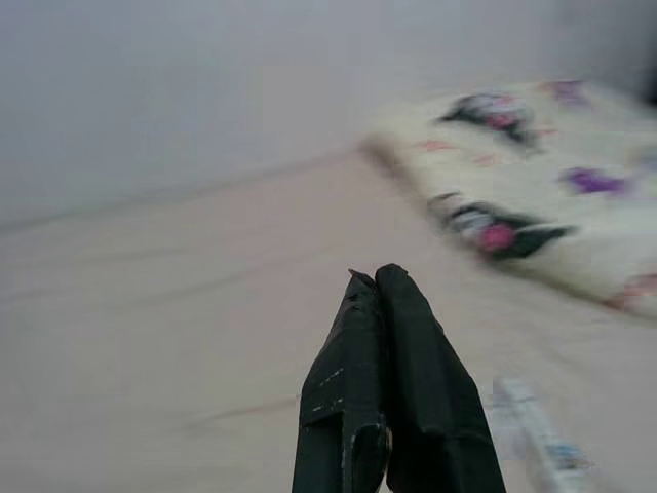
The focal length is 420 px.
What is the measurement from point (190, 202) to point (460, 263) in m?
0.557

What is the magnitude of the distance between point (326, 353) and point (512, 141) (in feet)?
2.977

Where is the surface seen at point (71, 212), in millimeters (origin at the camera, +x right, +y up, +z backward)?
(-545, 67, -867)

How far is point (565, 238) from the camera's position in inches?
22.06

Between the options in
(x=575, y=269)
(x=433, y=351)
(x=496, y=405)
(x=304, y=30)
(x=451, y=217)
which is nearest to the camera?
(x=433, y=351)

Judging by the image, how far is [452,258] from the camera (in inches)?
26.44

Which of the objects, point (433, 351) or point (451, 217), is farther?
point (451, 217)

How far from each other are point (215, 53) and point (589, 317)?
78.3cm

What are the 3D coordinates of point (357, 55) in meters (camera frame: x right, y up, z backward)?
(0.053, 0.403, -0.893)

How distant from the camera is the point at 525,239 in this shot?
0.593 meters

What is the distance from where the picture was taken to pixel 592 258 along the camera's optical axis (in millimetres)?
551

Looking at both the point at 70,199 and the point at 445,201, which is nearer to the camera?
the point at 445,201

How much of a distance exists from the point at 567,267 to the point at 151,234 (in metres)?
0.710

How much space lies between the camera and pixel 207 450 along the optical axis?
0.451 meters

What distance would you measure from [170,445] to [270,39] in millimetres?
732

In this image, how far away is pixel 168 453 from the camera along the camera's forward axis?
1.482 ft

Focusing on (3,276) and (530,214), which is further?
(3,276)

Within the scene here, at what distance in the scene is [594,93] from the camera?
39.86 inches

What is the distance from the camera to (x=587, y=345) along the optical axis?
51.7 centimetres

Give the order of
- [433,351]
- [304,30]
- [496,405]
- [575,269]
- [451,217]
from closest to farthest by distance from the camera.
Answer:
1. [433,351]
2. [496,405]
3. [575,269]
4. [451,217]
5. [304,30]

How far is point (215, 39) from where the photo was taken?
80.4 cm

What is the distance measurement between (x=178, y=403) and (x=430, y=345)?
0.506 meters

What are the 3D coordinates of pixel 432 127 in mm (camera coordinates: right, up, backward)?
(208, 243, -872)
